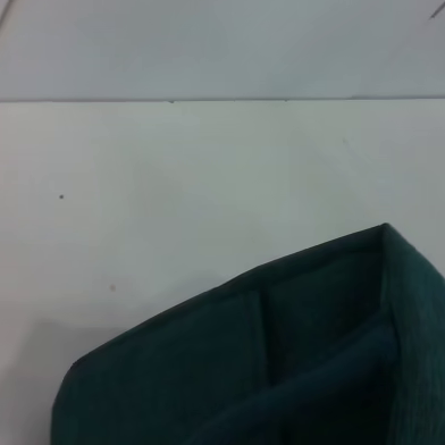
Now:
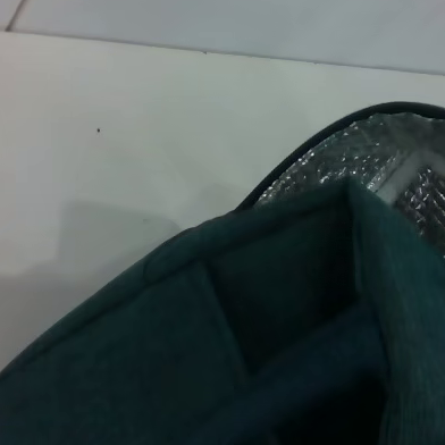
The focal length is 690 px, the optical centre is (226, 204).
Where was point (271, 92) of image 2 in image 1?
[241, 135]
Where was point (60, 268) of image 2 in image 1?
[22, 348]
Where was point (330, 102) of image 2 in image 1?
[303, 139]
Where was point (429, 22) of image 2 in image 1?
[399, 51]
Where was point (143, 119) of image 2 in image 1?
[108, 179]
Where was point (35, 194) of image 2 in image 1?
out of view
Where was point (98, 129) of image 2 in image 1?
[60, 195]
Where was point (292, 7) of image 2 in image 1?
[256, 51]
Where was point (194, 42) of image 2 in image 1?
[159, 93]
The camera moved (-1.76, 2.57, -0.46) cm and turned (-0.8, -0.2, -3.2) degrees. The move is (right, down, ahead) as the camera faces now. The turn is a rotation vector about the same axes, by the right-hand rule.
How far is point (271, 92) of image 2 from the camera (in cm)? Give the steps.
Same point in image 1: (241, 135)
Lens distortion: small
Without the rotation = (241, 135) rotated by (0.8, 0.2, 3.2) degrees = (248, 126)
Shift in y = 126 - 92 = 34 px
Pixels from centre = 126 - 204 = -78 px
Depth = (focal length * move down - pixels from centre * move ahead) / shift = (690 * 2.57 - (-78) * (-0.46)) / 34 = (1773.3 - 35.88) / 34 = 1737.42 / 34 = 51.1 cm
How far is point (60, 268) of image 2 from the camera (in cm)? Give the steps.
Same point in image 1: (22, 348)
Lens distortion: small
Without the rotation = (22, 348) rotated by (0.8, 0.2, 3.2) degrees = (18, 326)
Shift in y = 326 - 268 = 58 px
Pixels from centre = 326 - 204 = 122 px
Depth = (focal length * move down - pixels from centre * move ahead) / shift = (690 * 2.57 - 122 * (-0.46)) / 58 = (1773.3 - (-56.12)) / 58 = 1829.42 / 58 = 31.5 cm
